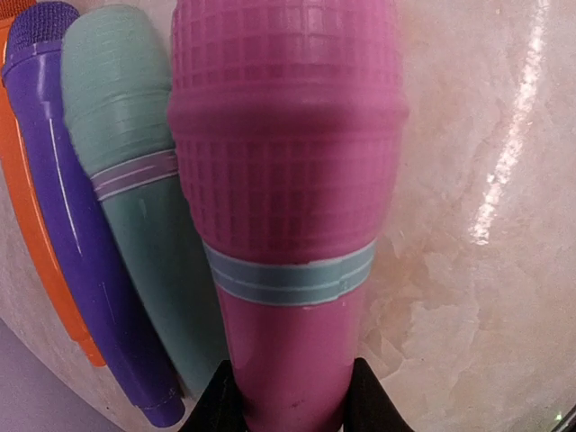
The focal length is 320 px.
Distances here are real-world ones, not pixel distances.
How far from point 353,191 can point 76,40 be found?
10.7 centimetres

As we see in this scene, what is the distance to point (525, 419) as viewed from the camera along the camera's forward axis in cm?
11.2

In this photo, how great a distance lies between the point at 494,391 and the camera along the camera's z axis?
114mm

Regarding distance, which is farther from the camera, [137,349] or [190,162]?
[137,349]

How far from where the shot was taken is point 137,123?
0.087 meters

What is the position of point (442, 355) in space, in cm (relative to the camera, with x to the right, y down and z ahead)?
(6.6, 6.0, 11.8)

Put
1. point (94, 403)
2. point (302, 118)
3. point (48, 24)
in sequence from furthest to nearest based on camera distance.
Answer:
1. point (94, 403)
2. point (48, 24)
3. point (302, 118)

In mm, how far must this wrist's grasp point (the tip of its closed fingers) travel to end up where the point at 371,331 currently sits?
45

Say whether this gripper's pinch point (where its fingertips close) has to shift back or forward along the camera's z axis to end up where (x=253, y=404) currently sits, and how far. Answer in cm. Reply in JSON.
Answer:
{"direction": "back", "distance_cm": 2.3}

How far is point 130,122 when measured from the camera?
0.286 ft

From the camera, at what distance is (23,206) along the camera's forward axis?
0.405 feet

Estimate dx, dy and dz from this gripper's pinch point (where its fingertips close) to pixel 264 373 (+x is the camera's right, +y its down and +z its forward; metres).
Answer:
(-0.007, -0.016, -0.030)

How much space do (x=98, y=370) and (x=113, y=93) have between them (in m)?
0.212

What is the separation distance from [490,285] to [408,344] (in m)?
0.042

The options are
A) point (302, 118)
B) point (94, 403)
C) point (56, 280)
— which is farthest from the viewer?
point (94, 403)

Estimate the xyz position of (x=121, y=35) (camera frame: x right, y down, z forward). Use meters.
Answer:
(-0.058, -0.063, 0.087)

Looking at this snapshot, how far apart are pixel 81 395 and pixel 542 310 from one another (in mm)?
350

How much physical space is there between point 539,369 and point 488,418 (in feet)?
0.124

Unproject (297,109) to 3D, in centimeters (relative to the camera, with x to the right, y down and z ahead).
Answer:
(0.1, -1.6, 4.5)

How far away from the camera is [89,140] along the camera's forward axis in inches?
3.45

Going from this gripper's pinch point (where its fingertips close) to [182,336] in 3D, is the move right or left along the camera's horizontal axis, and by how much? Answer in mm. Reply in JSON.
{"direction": "left", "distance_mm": 39}

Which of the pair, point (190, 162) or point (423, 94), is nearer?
point (190, 162)

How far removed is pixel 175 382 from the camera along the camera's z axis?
0.507 feet

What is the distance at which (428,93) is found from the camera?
0.097 meters

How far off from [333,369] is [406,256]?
0.061 meters

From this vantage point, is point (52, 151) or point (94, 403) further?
point (94, 403)

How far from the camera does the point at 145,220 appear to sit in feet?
0.301
